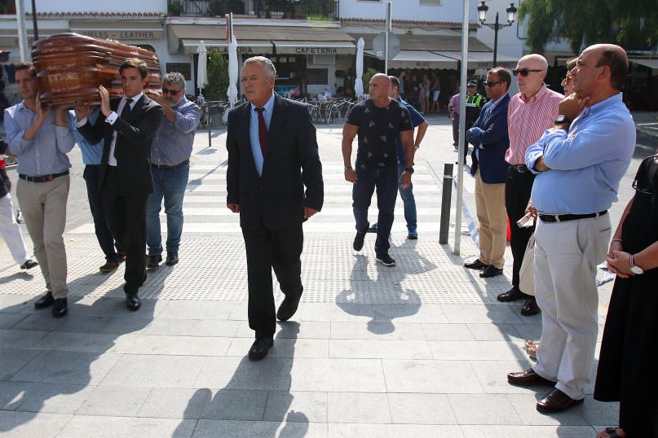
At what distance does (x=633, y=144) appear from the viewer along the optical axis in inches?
120

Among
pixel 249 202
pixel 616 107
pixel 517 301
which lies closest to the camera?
pixel 616 107

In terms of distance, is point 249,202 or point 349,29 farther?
point 349,29

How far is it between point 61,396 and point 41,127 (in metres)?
2.19

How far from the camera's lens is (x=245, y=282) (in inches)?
212

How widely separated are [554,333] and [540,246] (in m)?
0.52

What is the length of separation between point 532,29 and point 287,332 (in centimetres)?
2432

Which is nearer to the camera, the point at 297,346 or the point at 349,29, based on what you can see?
the point at 297,346

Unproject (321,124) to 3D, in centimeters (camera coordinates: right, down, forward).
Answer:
(-28, -349, 2122)

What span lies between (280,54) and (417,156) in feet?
50.3

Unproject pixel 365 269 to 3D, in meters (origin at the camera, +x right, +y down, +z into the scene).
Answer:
(0.36, 0.51, 5.76)

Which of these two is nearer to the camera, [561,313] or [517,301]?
[561,313]

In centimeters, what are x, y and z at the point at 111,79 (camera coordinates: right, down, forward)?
(-176, -113, 454)

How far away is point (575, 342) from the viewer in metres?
3.27

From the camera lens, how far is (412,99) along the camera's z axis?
2775cm

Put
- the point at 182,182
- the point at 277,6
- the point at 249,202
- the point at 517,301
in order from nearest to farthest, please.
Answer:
the point at 249,202, the point at 517,301, the point at 182,182, the point at 277,6

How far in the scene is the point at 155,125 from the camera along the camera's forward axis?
456cm

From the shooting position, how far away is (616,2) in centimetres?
2013

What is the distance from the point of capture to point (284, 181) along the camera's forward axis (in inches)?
151

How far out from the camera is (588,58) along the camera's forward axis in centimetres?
309

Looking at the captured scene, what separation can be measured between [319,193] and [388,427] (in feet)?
5.32

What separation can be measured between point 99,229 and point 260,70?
2794 mm

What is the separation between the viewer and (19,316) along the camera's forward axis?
4.50 meters
